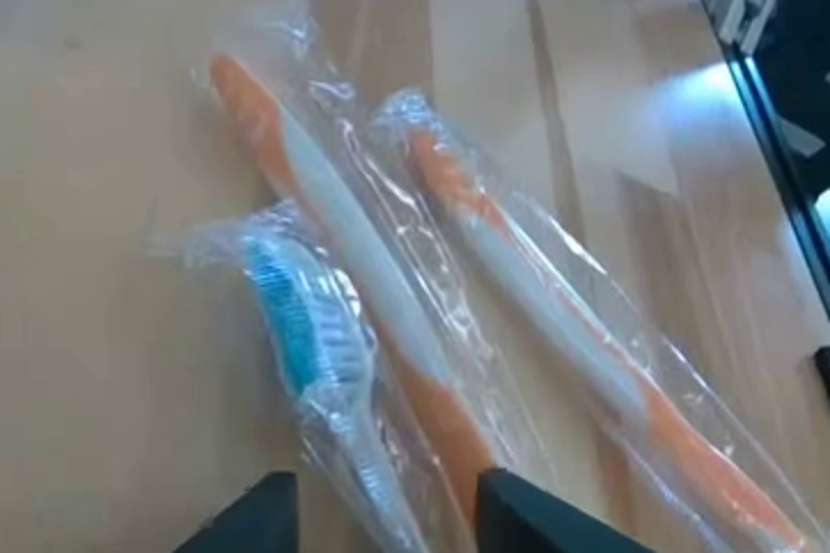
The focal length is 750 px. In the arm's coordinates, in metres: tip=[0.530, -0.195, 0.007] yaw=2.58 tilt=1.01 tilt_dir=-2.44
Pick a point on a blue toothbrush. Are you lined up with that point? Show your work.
Blue toothbrush: at (347, 437)
Where the gripper would land if lowered straight down: (372, 508)
Gap right in the image: about -0.006 m
Gap up in the image: about 0.011 m
Image right, in the arm's axes = (cos(yaw), sin(yaw)) = (cos(2.58), sin(2.58)) = (-0.846, 0.533)
Image up, in the arm's axes = (-sin(yaw), cos(yaw)) = (-0.533, -0.846)
Move = gap right * image right + gap up * image up = -0.006 * (-0.846, 0.533) + 0.011 * (-0.533, -0.846) = (-0.001, -0.013) m
New position = tip + move = (0.530, -0.195) + (-0.001, -0.013) = (0.529, -0.208) m
Length of the move = sqrt((-0.001)^2 + (-0.013)^2) = 0.013 m
Lined up (within 0.02 m)? 0.013 < 0.02, so yes
